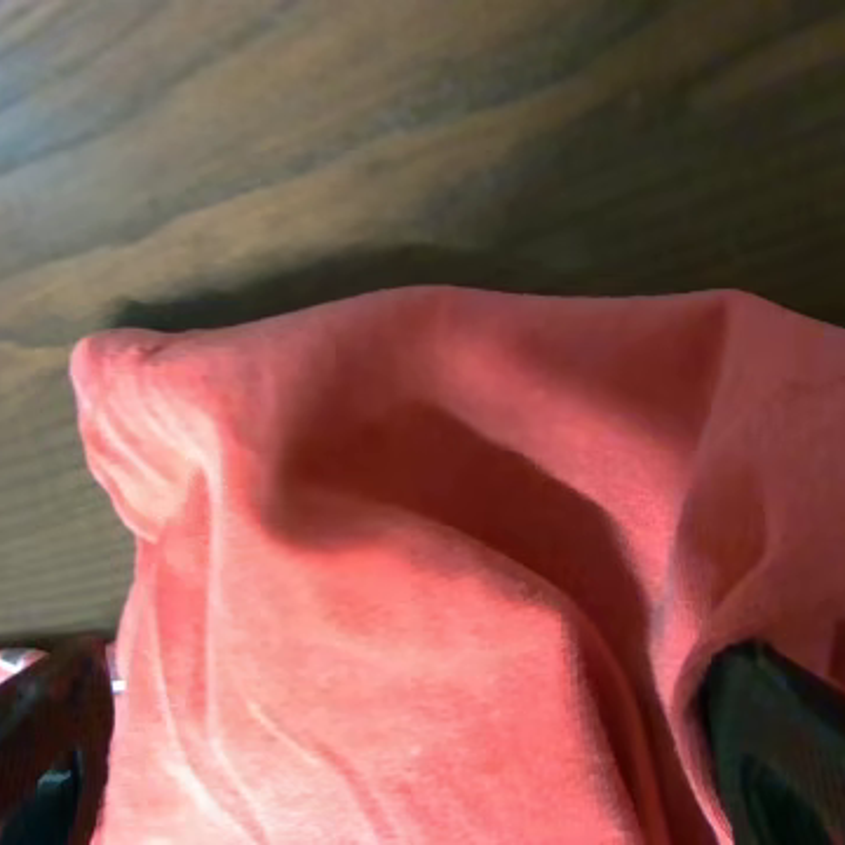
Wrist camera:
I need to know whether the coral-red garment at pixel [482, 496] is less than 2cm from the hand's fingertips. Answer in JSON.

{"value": false}

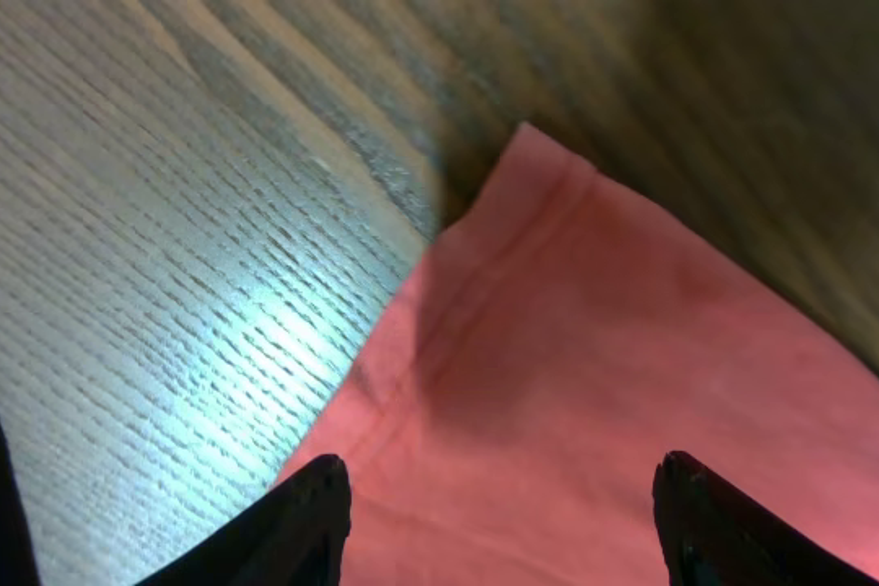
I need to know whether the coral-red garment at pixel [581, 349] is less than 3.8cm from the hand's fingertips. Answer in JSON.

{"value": false}

